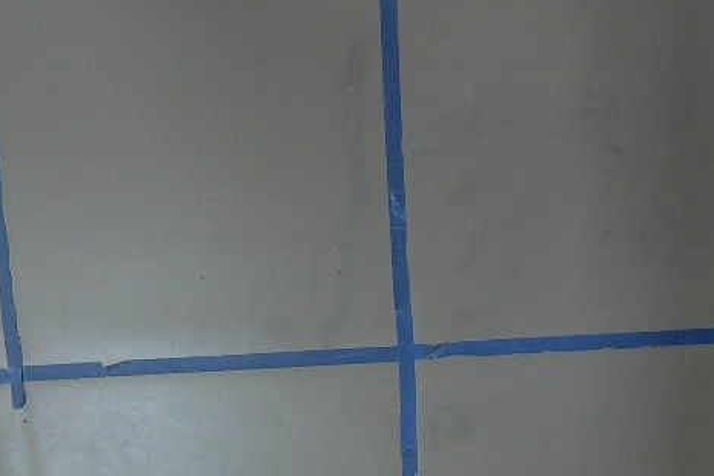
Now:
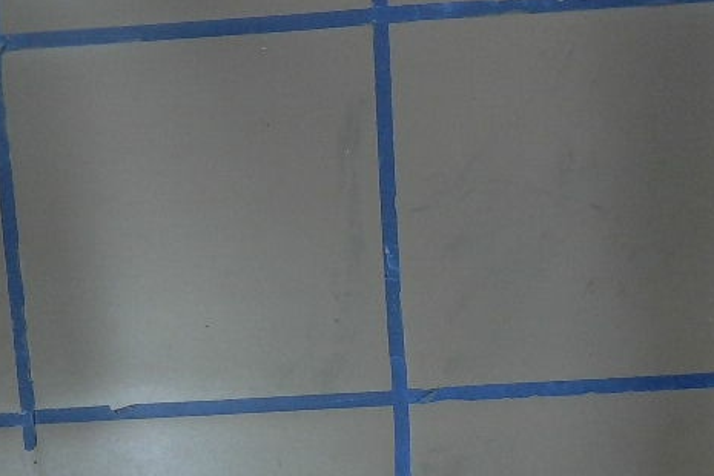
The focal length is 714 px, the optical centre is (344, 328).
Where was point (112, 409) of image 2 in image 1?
[104, 365]
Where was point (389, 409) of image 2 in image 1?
[394, 365]
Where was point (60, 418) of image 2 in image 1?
[50, 375]
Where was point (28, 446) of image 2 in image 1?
[16, 404]
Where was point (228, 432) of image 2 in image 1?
[225, 389]
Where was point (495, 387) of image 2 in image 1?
[505, 342]
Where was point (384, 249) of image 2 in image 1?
[390, 196]
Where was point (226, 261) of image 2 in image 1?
[222, 209]
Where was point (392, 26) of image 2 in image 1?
out of view
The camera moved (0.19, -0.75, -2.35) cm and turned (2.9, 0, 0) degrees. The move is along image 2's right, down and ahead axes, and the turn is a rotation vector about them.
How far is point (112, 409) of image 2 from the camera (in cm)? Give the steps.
Same point in image 1: (104, 365)
Lens distortion: small
With the camera's turn undone = (104, 365) rotated by (-2.9, 0, 0) degrees = (103, 401)
Shift in x = 103 − 112 = -9 px, too small to triangulate
Depth ≈ 47.3 cm
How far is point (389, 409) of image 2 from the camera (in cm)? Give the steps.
Same point in image 1: (394, 365)
Lens distortion: small
With the camera's turn undone = (394, 365) rotated by (-2.9, 0, 0) degrees = (394, 401)
Shift in y = 401 − 409 = -8 px, too small to triangulate
Depth ≈ 46.8 cm
